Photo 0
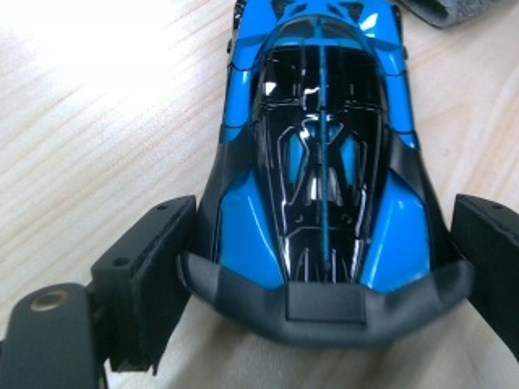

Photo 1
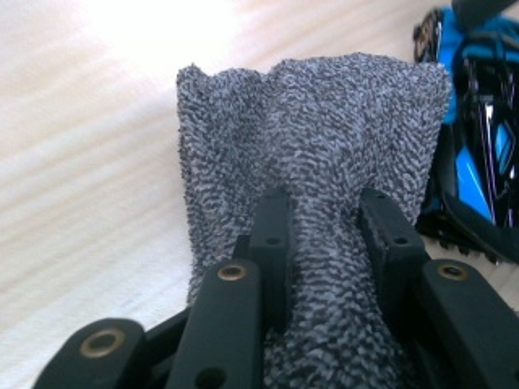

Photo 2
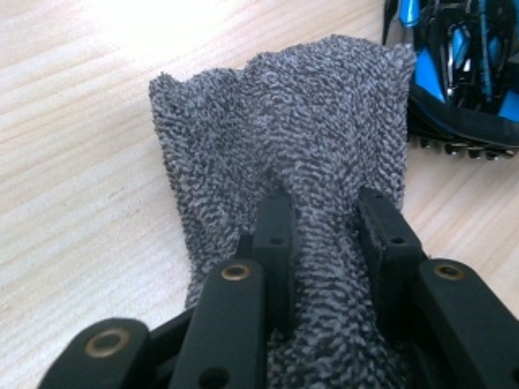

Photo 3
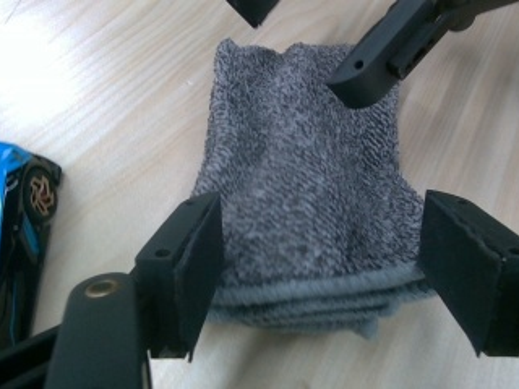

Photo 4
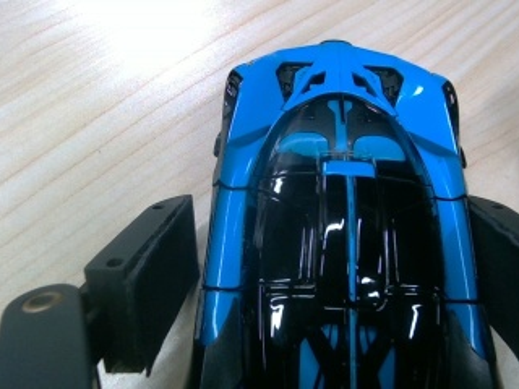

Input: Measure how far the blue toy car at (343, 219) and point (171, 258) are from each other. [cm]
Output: about 3.8 cm
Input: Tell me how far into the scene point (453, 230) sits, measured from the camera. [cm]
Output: about 7.4 cm
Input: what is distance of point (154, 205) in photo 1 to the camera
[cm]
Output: about 13.9 cm
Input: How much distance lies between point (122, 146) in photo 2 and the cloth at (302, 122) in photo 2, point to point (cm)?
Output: about 8.5 cm
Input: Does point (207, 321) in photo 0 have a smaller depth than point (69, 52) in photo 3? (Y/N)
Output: Y
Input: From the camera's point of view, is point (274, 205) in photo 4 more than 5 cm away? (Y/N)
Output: Y
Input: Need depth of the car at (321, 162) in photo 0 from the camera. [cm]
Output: about 9.5 cm
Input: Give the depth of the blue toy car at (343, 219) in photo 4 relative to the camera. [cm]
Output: about 7.1 cm
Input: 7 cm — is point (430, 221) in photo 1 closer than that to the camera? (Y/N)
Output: N
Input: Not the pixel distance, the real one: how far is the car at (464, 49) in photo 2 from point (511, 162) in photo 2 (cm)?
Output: about 5.6 cm
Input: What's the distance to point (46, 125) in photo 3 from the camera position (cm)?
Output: about 18.7 cm
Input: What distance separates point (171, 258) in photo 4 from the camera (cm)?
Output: about 7.8 cm
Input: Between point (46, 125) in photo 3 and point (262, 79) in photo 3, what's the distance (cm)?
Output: about 11.2 cm
